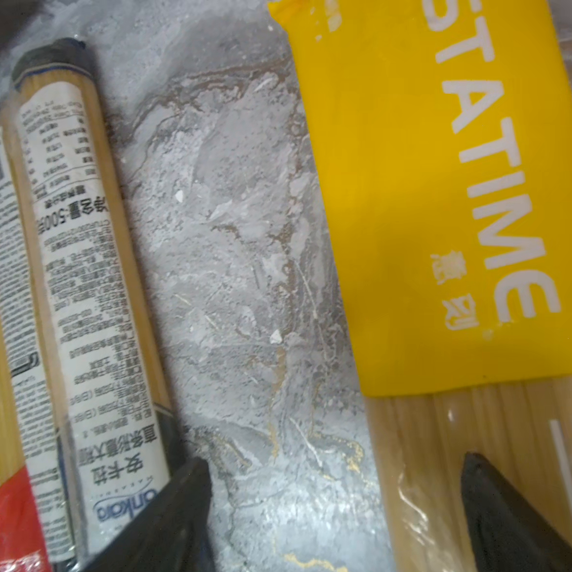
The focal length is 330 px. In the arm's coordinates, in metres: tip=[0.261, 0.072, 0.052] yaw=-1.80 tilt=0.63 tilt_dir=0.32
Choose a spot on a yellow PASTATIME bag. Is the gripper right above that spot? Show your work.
Yellow PASTATIME bag: pixel (482, 289)
Where the gripper would land: (366, 426)
Error right in the image: about 0.043 m
Error up in the image: about 0.050 m
Image right, in the arm's axes = (cos(yaw), sin(yaw)) = (cos(-1.80), sin(-1.80)) = (-0.227, -0.974)
Image up, in the arm's axes = (-sin(yaw), cos(yaw)) = (0.974, -0.227)
Move = error right * image right + error up * image up = 0.043 * (-0.227, -0.974) + 0.050 * (0.974, -0.227) = (0.039, -0.053) m
Target = tip + move = (0.261, 0.072) + (0.039, -0.053) = (0.300, 0.019) m
Distance to move = sqrt(0.039^2 + (-0.053)^2) = 0.066 m
Lined up (within 0.02 m)? 0.066 >= 0.02, so no
